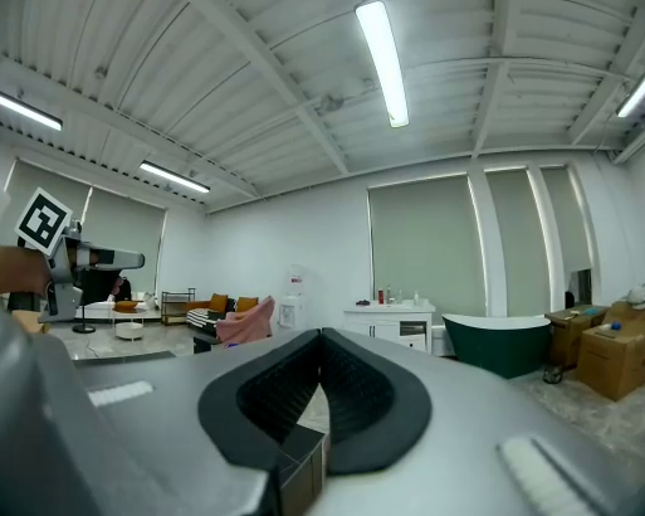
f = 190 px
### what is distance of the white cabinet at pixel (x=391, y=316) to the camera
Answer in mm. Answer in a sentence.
Relative to the camera, the white cabinet at pixel (x=391, y=316) sits at a depth of 2465 millimeters.

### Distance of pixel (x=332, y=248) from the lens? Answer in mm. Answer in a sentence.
In this image, the depth of pixel (x=332, y=248) is roughly 3573 millimeters.

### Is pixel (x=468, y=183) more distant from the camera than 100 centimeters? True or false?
true

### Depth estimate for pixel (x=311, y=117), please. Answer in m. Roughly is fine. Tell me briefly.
The depth of pixel (x=311, y=117) is 2.06 meters.

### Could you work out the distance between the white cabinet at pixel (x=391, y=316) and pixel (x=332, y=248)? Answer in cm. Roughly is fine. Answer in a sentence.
The distance of the white cabinet at pixel (x=391, y=316) from pixel (x=332, y=248) is about 166 centimeters.

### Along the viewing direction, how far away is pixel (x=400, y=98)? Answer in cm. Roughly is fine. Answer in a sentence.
Seen from the camera, pixel (x=400, y=98) lies at a depth of 151 centimeters.

